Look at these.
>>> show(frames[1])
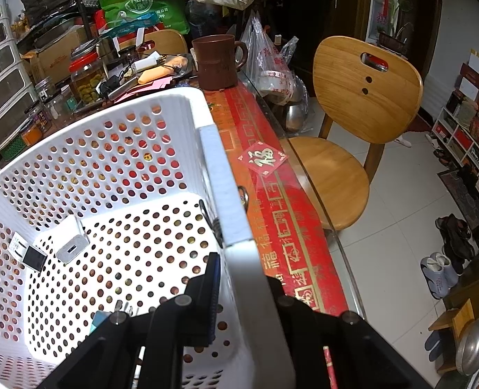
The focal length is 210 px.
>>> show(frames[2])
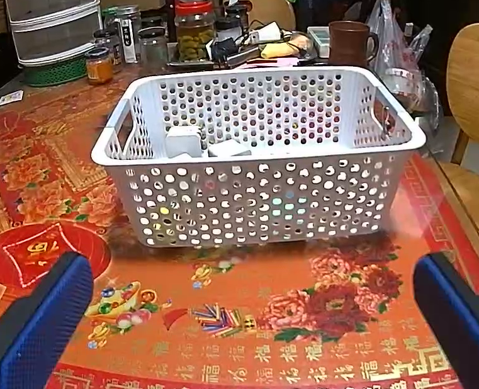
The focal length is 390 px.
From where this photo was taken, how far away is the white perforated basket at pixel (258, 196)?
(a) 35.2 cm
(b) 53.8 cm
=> a
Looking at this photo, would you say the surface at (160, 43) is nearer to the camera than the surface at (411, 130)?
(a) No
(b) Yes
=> a
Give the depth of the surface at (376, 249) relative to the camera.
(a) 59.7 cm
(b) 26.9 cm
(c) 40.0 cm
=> c
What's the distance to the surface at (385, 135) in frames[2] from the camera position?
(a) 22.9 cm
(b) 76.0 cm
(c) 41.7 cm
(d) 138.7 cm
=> c
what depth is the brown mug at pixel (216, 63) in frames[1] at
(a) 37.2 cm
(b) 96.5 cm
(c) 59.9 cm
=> a
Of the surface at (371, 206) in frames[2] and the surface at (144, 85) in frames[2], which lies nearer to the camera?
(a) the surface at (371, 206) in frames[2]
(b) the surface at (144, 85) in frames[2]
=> a
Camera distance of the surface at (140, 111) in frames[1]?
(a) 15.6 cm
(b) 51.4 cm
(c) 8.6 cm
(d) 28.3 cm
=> a
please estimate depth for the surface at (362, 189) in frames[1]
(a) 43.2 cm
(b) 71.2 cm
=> b
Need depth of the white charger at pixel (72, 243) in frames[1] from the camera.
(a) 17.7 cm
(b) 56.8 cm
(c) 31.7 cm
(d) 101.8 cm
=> a
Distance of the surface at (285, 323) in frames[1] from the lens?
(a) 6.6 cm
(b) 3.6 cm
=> a
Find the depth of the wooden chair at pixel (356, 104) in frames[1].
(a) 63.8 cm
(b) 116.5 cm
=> a
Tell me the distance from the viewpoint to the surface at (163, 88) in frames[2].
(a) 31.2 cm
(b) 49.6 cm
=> b
